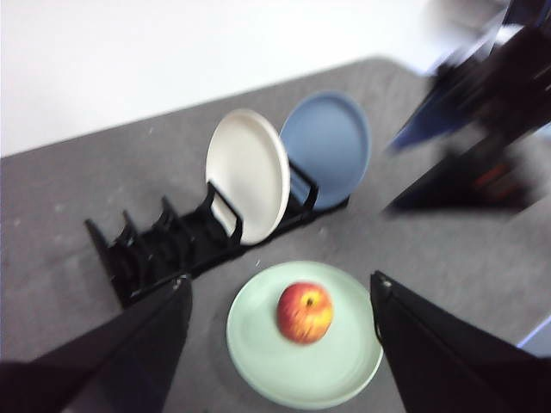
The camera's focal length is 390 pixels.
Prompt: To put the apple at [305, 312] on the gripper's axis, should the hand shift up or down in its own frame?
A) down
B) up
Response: A)

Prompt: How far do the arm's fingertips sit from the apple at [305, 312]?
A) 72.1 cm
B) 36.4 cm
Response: B)

